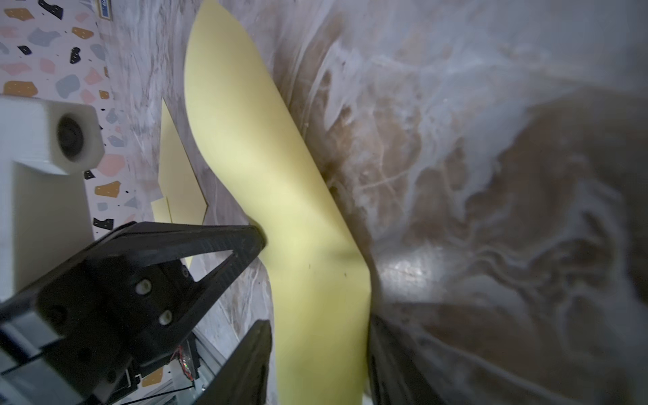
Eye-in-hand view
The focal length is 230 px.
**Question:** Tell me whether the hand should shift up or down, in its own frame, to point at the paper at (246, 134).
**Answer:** up

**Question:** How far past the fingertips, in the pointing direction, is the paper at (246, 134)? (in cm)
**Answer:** approximately 3.5 cm

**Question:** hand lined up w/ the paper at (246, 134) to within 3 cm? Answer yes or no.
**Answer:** no

